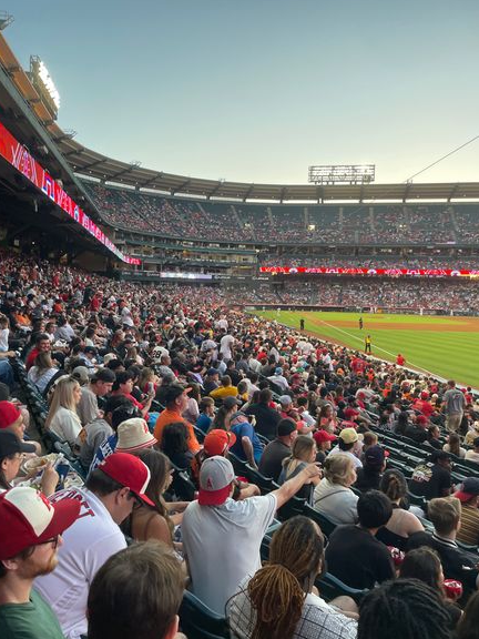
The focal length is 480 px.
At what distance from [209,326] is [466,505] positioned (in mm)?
20227

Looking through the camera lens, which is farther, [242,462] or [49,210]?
[49,210]

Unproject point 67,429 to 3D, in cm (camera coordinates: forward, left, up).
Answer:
(577, 209, -133)

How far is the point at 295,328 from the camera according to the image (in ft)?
139

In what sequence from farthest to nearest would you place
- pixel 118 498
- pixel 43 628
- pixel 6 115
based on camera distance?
pixel 6 115, pixel 118 498, pixel 43 628

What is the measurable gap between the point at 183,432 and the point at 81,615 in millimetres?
3068

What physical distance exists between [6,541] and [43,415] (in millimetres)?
5762

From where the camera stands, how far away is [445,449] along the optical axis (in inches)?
400

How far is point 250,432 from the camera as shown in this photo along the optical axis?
6.91m

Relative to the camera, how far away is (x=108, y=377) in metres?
7.22

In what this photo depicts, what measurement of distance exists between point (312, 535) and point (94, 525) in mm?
1200

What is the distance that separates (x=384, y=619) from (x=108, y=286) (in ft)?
127

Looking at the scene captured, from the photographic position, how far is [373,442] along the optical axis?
784cm

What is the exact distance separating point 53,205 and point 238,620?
22.1 m

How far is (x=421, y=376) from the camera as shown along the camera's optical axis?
22.8 m

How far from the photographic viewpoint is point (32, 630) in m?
1.79

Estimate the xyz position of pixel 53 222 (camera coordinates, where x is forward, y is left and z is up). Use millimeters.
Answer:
(28019, 11050, 5773)

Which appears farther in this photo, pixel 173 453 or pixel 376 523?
pixel 173 453

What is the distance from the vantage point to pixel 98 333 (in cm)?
1507

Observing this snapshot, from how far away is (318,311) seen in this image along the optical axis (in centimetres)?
6860

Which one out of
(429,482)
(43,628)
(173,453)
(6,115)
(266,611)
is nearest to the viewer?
(43,628)

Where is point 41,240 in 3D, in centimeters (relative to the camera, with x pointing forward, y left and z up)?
(3751, 1575, 631)

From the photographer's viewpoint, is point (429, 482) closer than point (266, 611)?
No
